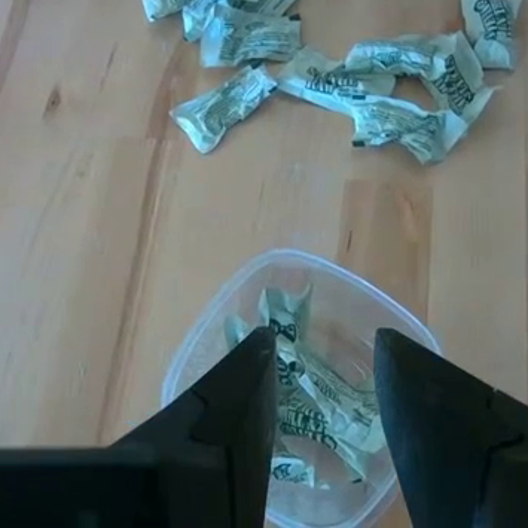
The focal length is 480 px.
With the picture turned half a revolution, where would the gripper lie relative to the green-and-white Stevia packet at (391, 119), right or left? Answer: right
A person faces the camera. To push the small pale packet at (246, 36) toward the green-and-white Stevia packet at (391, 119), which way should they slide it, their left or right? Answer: left
